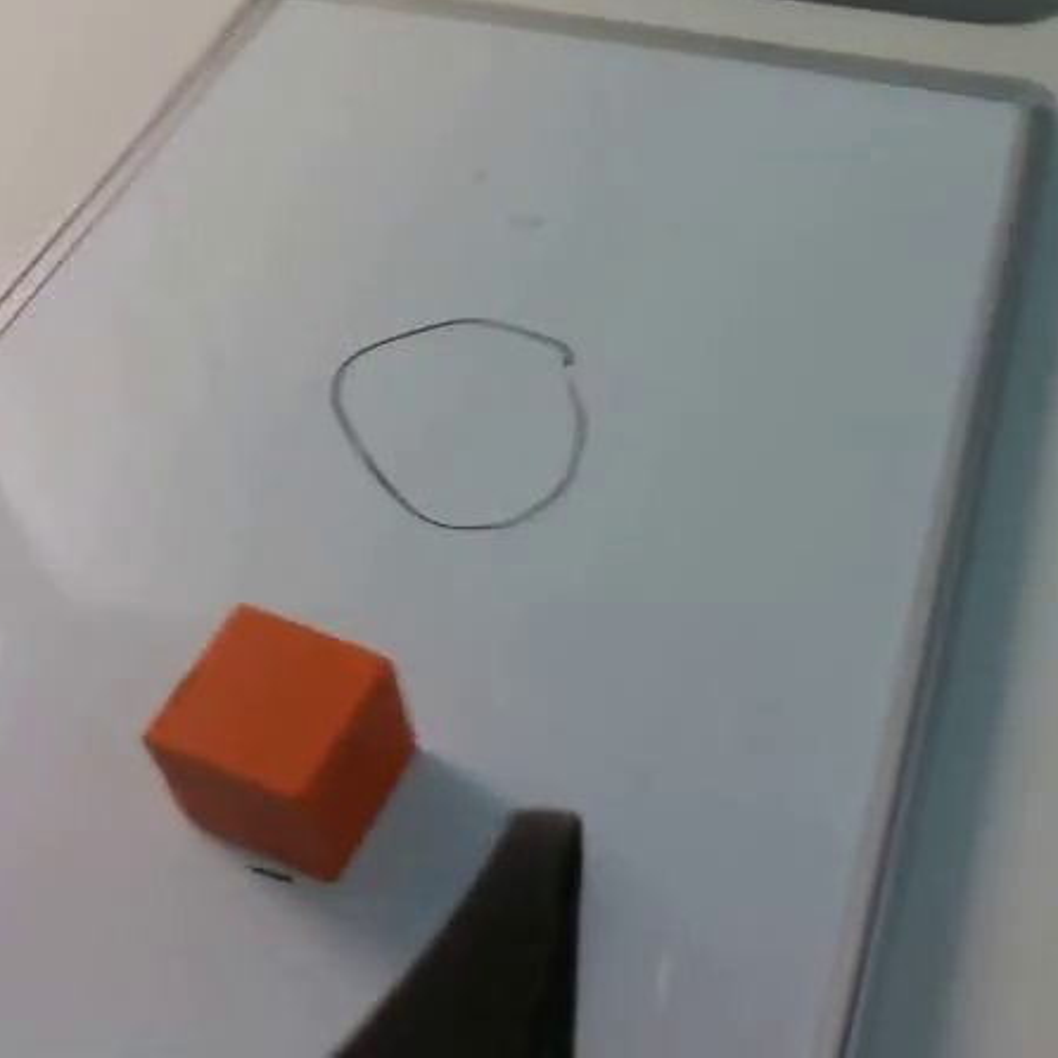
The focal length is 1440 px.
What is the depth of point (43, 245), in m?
0.61
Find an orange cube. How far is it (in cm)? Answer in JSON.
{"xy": [281, 738], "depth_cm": 38.6}
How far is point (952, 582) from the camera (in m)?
0.48
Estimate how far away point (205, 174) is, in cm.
63.5
